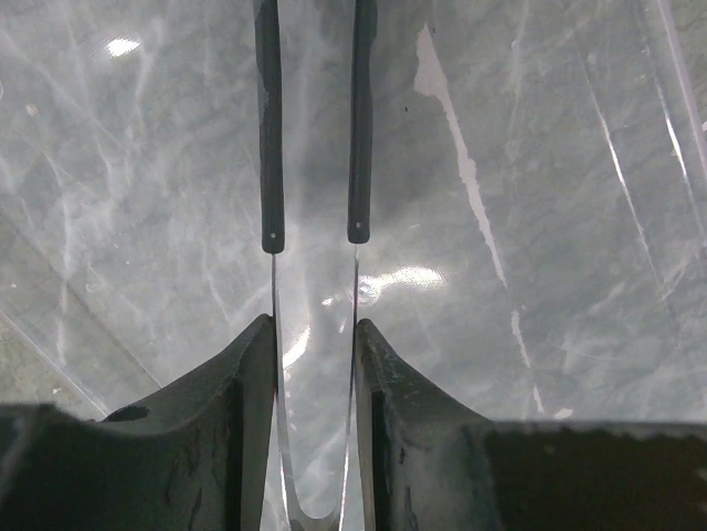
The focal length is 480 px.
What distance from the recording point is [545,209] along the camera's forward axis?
0.179 m

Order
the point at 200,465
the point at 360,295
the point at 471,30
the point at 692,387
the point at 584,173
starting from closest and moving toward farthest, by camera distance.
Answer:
1. the point at 200,465
2. the point at 471,30
3. the point at 584,173
4. the point at 360,295
5. the point at 692,387

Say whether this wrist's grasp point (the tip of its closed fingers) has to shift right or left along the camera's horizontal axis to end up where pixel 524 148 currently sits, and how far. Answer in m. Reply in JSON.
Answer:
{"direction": "right", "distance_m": 0.071}

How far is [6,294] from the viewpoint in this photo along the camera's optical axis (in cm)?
19.3

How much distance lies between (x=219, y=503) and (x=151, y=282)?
0.139 meters

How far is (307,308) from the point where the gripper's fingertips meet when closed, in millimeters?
48

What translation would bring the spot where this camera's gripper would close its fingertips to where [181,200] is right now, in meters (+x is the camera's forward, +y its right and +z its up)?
(0.027, -0.053, 0.042)

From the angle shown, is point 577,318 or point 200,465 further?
point 577,318

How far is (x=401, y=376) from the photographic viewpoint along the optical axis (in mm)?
95

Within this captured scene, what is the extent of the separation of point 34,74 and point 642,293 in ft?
0.786

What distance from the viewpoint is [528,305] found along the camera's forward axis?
19.7 centimetres

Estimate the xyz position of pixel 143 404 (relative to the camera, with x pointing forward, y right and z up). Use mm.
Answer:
(80, -36, -24)

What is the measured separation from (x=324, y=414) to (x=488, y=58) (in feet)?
0.531

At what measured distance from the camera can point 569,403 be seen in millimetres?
219

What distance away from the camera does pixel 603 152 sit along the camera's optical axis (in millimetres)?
170

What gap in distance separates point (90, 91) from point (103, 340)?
0.104m

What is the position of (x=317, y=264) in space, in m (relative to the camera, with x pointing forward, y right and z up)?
(0.188, -0.014, 0.000)

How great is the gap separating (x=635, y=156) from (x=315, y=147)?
4.45 inches

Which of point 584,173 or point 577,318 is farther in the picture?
point 577,318

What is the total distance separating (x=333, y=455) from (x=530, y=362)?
0.340 feet

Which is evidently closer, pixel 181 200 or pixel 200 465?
pixel 200 465

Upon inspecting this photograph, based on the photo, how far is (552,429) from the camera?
0.034m

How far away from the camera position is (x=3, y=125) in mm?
163

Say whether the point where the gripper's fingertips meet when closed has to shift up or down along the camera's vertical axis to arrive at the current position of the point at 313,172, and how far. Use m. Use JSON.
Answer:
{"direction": "up", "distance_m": 0.052}

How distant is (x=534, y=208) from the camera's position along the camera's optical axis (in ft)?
0.586

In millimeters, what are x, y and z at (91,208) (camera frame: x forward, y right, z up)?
(177, -100, 22)

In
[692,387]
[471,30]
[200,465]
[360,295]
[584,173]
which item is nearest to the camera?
[200,465]
